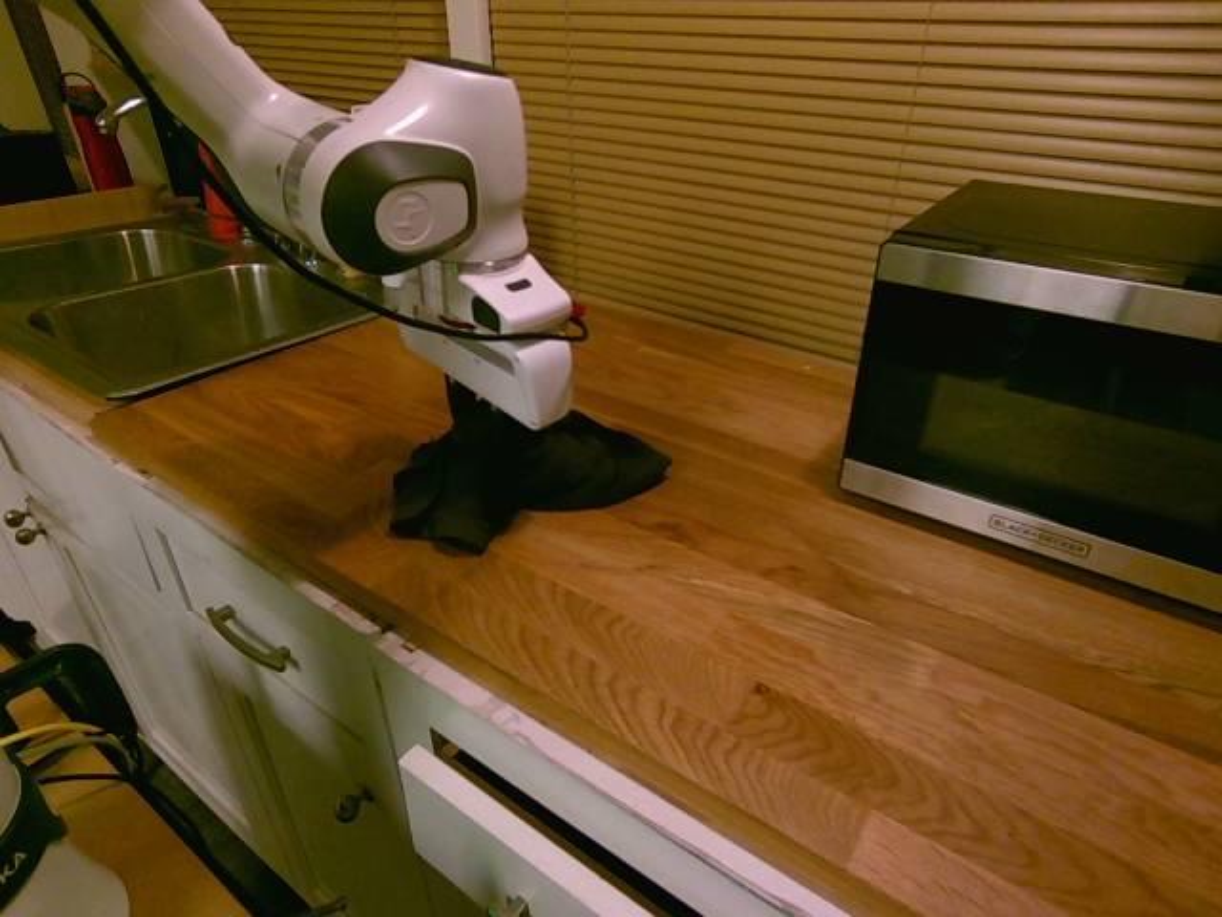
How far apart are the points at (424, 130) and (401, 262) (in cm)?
8.4
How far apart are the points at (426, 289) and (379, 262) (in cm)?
9.8
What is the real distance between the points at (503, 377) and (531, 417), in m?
0.04
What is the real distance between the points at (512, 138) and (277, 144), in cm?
15.4
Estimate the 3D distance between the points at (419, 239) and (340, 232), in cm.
4.9
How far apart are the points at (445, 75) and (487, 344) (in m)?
0.20
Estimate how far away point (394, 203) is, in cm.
46.9
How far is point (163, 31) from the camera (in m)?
0.44
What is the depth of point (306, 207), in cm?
47.1
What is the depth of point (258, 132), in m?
0.50
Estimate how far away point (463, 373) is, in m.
0.64
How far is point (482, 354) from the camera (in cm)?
61.5
